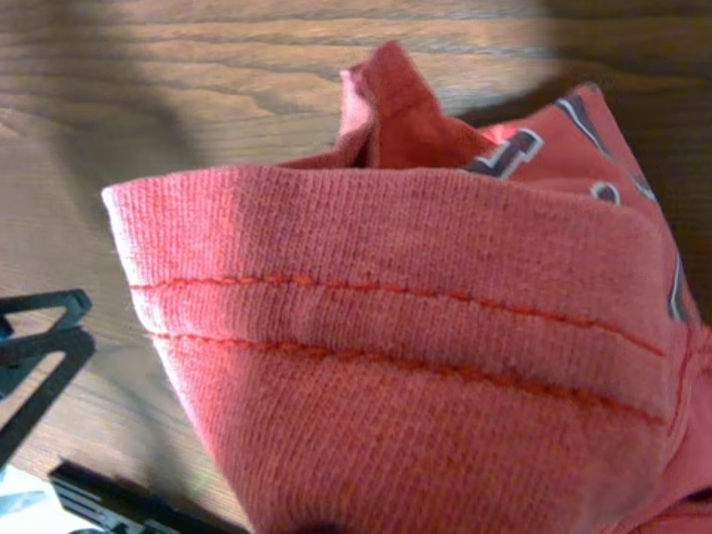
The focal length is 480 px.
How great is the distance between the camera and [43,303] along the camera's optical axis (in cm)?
31.9

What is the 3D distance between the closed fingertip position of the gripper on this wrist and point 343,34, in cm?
20.1

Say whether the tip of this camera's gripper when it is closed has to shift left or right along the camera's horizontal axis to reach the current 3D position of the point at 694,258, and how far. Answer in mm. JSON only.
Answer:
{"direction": "right", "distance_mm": 139}

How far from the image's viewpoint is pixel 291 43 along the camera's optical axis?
247mm

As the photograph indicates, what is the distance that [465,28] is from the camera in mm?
205

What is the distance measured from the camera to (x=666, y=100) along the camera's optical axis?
0.589 feet

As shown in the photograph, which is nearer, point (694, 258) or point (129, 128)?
point (694, 258)

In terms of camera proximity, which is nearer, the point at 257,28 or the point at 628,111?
the point at 628,111

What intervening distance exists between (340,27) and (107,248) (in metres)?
0.27

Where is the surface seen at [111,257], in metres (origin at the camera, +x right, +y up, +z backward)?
(-0.194, 0.008, -0.392)

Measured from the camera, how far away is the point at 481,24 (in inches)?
7.91

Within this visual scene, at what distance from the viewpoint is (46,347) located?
241 mm

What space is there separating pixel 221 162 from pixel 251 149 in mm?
26

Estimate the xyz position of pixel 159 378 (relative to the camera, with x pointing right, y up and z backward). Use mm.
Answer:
(-172, -98, -429)

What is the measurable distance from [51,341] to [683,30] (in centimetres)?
30.6

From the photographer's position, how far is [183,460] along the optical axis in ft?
1.53

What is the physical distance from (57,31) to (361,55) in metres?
0.23

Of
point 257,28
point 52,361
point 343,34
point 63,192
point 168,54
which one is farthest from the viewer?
point 52,361

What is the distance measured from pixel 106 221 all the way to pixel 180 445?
21.9cm

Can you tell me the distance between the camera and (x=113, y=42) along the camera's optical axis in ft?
1.00

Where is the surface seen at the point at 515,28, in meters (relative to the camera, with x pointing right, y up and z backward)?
(0.066, 0.099, -0.195)

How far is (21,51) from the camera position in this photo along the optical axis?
34.8 centimetres

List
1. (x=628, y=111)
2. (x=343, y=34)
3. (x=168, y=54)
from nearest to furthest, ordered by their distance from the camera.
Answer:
(x=628, y=111), (x=343, y=34), (x=168, y=54)

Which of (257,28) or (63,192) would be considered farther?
(63,192)

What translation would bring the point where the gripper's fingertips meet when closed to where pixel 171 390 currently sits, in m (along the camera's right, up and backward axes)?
(-0.165, -0.074, -0.333)

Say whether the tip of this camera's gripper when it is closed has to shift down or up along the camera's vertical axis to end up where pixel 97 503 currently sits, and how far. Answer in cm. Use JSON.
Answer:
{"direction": "down", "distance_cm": 22.8}
